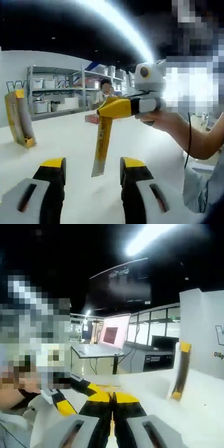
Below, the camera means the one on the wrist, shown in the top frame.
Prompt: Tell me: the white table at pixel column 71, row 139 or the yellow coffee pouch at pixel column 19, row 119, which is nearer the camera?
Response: yellow coffee pouch

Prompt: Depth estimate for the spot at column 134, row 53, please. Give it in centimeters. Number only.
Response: 355.9

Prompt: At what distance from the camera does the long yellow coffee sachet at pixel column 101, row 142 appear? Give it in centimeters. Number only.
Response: 14.3

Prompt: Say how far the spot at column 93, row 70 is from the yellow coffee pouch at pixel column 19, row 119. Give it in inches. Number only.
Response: 156.4

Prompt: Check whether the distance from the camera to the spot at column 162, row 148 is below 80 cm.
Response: yes

